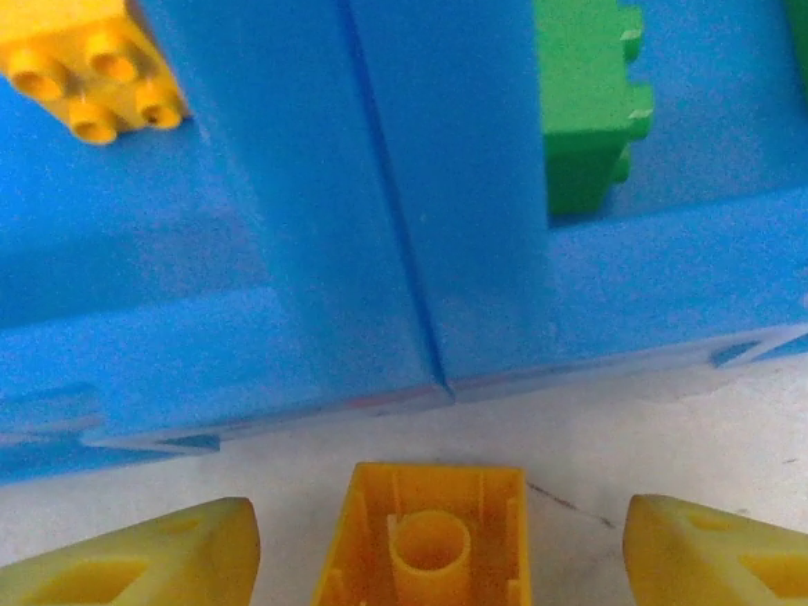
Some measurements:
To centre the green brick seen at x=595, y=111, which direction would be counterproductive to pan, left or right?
left
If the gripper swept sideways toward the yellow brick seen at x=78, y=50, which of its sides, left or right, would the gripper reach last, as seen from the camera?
left
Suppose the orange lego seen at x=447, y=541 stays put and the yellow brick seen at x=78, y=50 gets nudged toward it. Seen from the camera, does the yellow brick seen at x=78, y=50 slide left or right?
right
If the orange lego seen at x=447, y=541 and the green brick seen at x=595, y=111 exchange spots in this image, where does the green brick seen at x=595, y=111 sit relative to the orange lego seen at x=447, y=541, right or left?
left
